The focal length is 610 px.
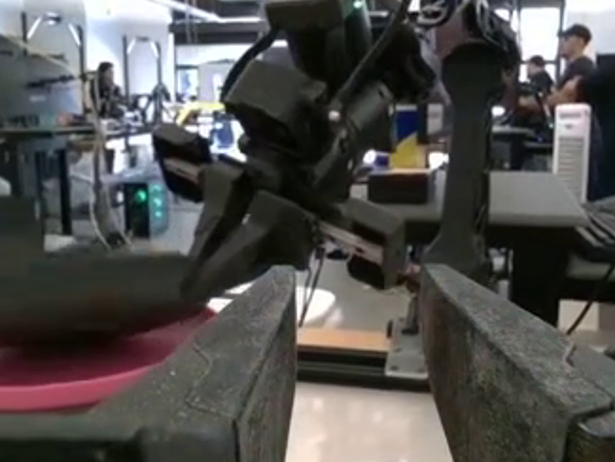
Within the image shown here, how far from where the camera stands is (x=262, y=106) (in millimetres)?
354

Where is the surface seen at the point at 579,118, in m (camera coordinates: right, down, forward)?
(1.288, -0.534, 2.865)

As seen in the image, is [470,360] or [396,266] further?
[396,266]

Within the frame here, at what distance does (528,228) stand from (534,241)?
2.3 cm

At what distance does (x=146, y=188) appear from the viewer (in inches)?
185.27

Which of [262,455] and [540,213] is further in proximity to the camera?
[540,213]

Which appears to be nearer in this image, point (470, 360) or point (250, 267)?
point (470, 360)

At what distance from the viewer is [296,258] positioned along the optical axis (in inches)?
14.83

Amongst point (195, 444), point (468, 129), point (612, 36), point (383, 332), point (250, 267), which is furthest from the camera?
point (612, 36)

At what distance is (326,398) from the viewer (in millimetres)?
697

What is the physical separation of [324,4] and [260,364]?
0.34m

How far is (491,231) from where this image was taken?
3.208 feet

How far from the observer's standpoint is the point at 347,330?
0.87 m

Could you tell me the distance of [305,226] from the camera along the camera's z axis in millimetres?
366

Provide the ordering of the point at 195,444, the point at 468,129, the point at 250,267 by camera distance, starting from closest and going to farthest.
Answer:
1. the point at 195,444
2. the point at 250,267
3. the point at 468,129

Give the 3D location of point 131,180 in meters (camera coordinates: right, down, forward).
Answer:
(-1.338, -0.384, 4.633)

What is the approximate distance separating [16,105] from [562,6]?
4.22m

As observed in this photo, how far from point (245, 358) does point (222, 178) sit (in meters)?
0.31

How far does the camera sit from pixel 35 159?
3825 millimetres

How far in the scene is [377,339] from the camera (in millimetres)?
823

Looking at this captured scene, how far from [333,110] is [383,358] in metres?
0.46

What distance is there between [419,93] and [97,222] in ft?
12.75

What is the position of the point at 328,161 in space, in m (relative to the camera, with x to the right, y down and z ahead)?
(0.013, -0.043, 0.382)
